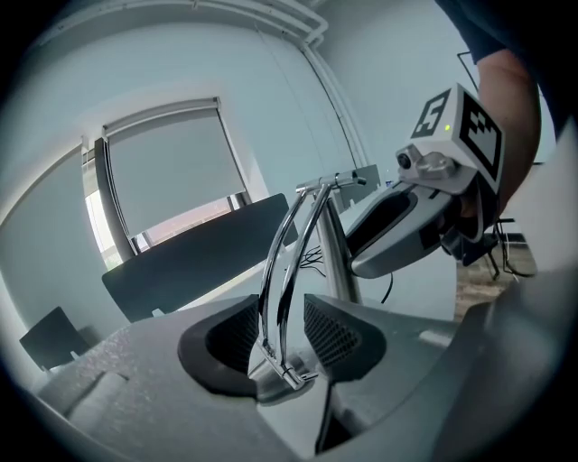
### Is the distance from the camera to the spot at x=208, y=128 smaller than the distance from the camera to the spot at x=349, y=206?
yep

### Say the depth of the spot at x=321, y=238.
~12.9 cm

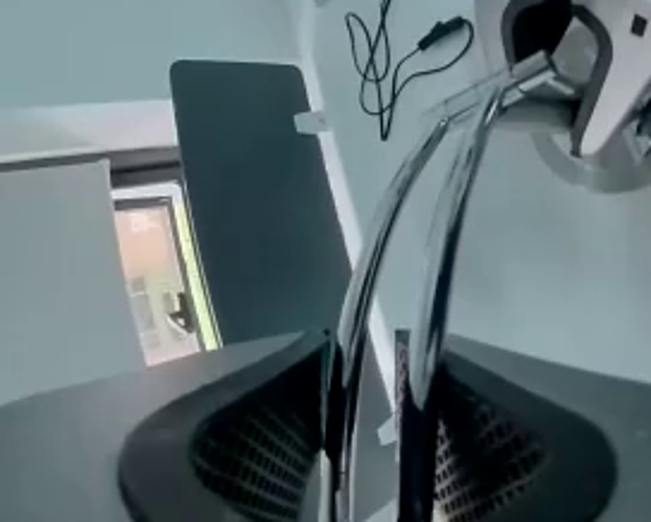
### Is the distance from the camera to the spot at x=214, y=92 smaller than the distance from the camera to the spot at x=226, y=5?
yep

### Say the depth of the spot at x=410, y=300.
~56.2 cm

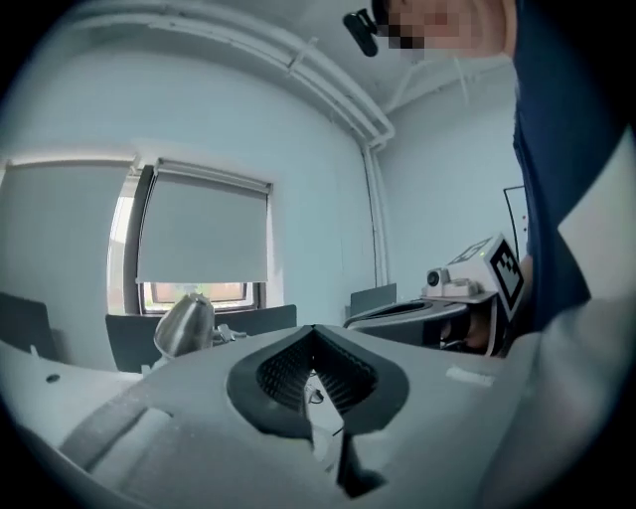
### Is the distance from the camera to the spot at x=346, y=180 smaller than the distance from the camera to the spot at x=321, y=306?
nope

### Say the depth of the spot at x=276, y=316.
~65.3 cm

